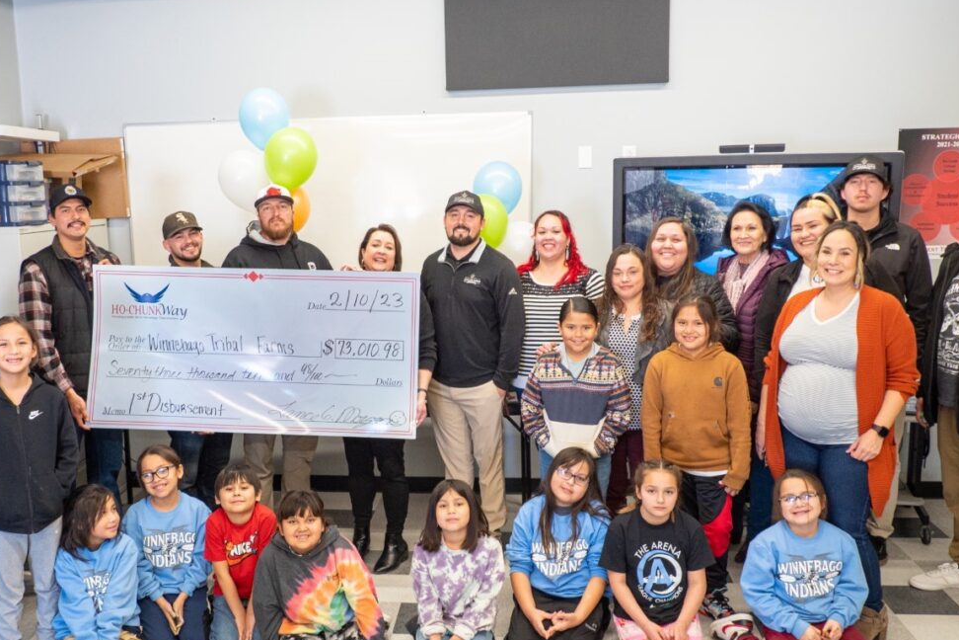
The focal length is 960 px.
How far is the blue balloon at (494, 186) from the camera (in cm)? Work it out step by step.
Edge pixels: (476, 172), (521, 198)
Actual span ~ 23.9 cm
Span in pixels = sqrt((521 - 476)**2 + (198 - 172)**2) = 52 px
Distance = focal length * actual span / span in pixels = 960 * 23.9 / 52 = 441.2 cm
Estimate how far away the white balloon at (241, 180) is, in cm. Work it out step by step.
Edge pixels: (246, 148), (246, 211)
Actual span ~ 28.5 cm
Span in pixels = 211 - 148 = 63 px
Distance = focal length * actual span / span in pixels = 960 * 28.5 / 63 = 434.3 cm
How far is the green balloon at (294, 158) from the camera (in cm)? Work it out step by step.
Edge pixels: (291, 126), (291, 190)
Actual span ~ 28.6 cm
Span in pixels = 190 - 126 = 64 px
Distance = focal length * actual span / span in pixels = 960 * 28.6 / 64 = 429.0 cm
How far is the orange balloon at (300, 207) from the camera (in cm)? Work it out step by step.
Edge pixels: (298, 188), (299, 231)
Actual span ~ 20.3 cm
Span in pixels = sqrt((299 - 298)**2 + (231 - 188)**2) = 43 px
Distance = focal length * actual span / span in pixels = 960 * 20.3 / 43 = 453.2 cm
